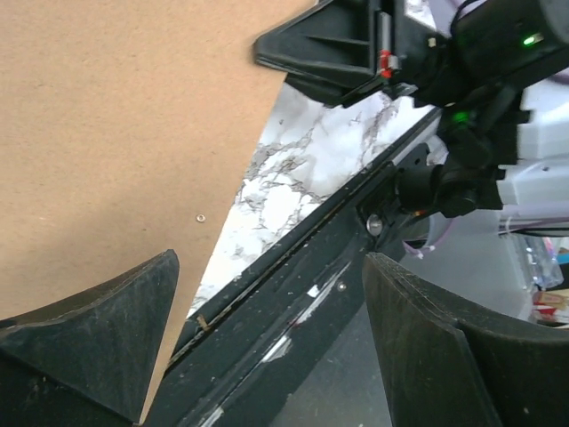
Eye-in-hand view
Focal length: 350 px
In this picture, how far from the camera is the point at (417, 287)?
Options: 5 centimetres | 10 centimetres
10 centimetres
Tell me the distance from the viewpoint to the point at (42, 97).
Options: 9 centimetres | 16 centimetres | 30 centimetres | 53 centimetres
16 centimetres
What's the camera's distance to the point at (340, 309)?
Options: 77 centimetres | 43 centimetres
43 centimetres
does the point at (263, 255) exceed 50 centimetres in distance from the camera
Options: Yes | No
No
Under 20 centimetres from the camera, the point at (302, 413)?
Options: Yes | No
No
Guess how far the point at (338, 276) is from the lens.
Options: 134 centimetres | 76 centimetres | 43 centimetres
43 centimetres
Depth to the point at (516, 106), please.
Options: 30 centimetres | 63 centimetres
30 centimetres
